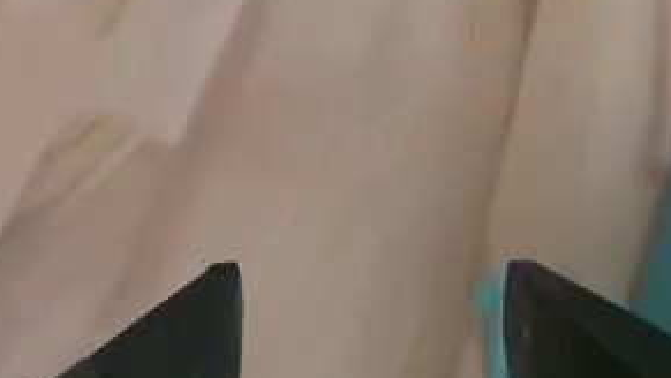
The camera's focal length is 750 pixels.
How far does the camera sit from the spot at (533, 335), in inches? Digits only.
3.7

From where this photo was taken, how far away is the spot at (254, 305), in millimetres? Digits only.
293

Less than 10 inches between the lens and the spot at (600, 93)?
no

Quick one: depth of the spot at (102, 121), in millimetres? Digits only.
302

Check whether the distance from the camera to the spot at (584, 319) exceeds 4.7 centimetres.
yes

